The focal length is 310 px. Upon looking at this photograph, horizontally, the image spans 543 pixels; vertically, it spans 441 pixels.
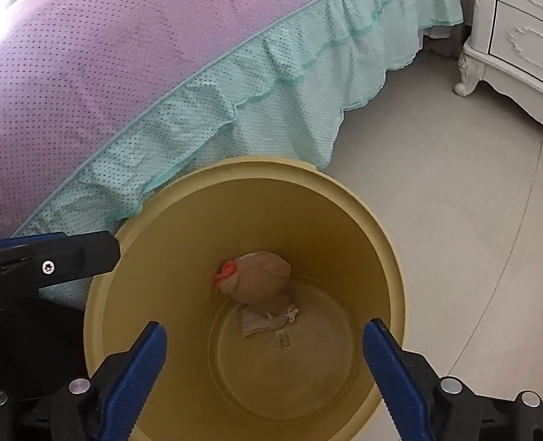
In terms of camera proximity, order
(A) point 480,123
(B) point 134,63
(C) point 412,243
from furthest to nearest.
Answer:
(A) point 480,123, (C) point 412,243, (B) point 134,63

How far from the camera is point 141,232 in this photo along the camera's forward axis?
303mm

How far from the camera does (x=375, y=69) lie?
1.515 ft

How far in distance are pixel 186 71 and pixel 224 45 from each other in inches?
1.87

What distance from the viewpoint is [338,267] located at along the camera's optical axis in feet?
1.22

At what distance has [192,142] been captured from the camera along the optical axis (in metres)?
0.31

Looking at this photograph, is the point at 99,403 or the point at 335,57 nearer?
the point at 99,403

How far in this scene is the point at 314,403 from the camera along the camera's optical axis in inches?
15.58

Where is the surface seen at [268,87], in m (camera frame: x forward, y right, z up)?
(0.337, -0.002, 0.156)

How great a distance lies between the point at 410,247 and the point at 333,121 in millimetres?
251

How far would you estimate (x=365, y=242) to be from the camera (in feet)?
0.82

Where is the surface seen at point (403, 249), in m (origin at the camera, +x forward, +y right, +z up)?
(0.503, 0.231, -0.048)

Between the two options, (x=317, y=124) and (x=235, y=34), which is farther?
(x=317, y=124)

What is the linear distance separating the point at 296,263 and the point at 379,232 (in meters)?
0.22

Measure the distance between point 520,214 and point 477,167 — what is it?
5.44 inches

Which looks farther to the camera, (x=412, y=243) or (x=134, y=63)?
(x=412, y=243)

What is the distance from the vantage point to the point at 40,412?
5.5 centimetres

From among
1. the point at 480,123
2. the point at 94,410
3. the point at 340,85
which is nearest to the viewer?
the point at 94,410

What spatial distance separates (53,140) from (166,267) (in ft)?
0.67

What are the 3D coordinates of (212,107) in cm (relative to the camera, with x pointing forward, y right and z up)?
(29.9, -6.0, 11.7)

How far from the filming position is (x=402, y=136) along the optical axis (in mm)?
626

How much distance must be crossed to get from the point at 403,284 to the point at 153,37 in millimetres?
278

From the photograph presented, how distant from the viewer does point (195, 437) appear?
238 mm
